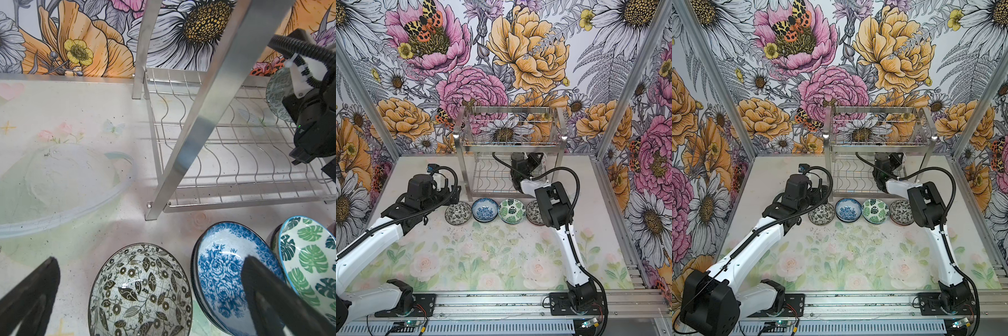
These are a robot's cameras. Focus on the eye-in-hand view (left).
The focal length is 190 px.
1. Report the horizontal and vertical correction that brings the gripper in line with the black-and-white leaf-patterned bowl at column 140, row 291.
Translate 0.013 meters to the left and 0.179 meters down.
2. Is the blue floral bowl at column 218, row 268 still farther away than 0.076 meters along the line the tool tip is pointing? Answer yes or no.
yes
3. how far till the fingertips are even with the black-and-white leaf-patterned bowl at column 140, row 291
Around 0.097 meters to go.
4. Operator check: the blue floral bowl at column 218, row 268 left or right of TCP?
I'd say right.
